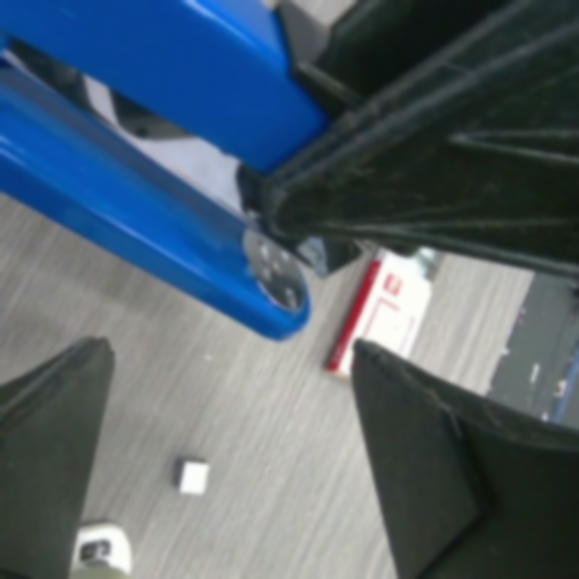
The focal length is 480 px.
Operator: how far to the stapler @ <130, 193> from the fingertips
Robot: Distance is 0.065 m.
